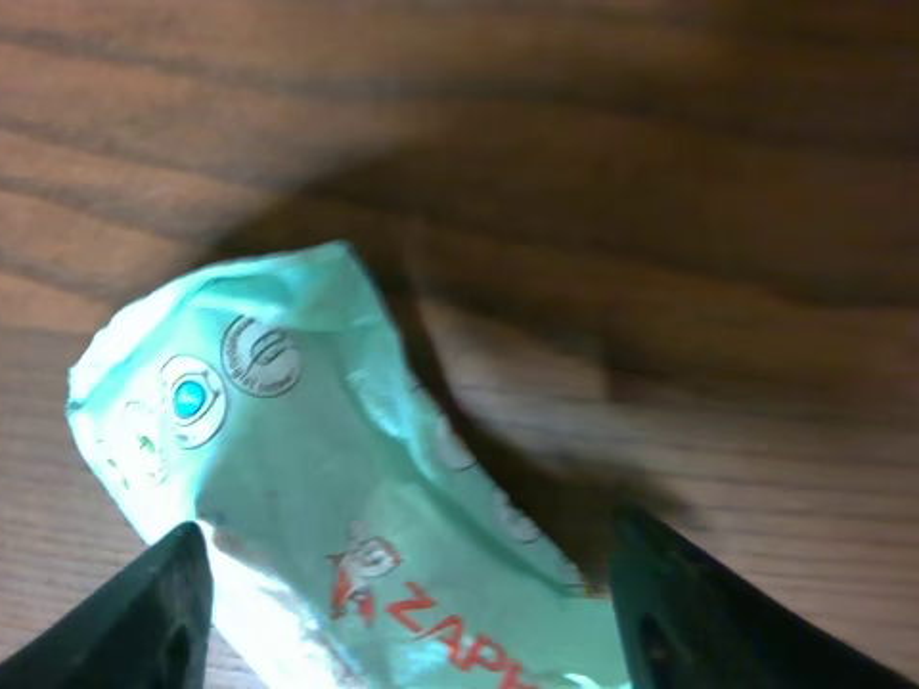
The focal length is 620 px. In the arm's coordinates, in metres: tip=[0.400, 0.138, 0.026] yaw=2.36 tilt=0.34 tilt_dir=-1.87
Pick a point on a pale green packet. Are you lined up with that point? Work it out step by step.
Pale green packet: pixel (261, 429)
Spot straight below the gripper: (398, 556)
Gap right in the picture: about -0.020 m
Gap up in the picture: about 0.021 m
Picture right, in the arm's axes = (cos(yaw), sin(yaw)) = (cos(2.36), sin(2.36)) = (-0.710, 0.704)
Picture up, in the arm's axes = (-sin(yaw), cos(yaw)) = (-0.704, -0.710)
Move = gap right * picture right + gap up * picture up = -0.020 * (-0.710, 0.704) + 0.021 * (-0.704, -0.710) = (-0.001, -0.029) m
Target = tip + move = (0.400, 0.138) + (-0.001, -0.029) = (0.399, 0.109) m
Length of the move = sqrt((-0.001)^2 + (-0.029)^2) = 0.029 m
Lined up (within 0.02 m)? 0.029 >= 0.02, so no
